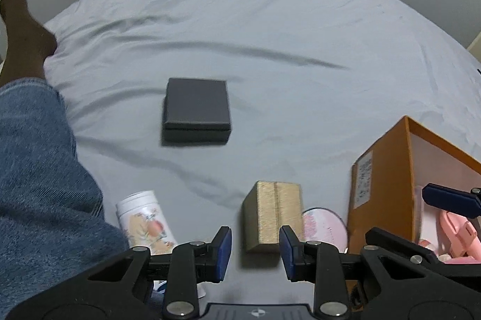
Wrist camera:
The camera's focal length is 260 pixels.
Given the flat dark grey box seen at 197,110 and the gold box seen at 273,215, return the one closer to the camera. Return JSON. -> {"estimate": "gold box"}
The flat dark grey box seen at 197,110: how wide in cm? Return JSON. -> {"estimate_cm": 6.5}
Judging from the image, how far is the gold box seen at 273,215 from the pale grey sheet seen at 291,24 in cm? Return JSON. -> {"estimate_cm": 34.1}
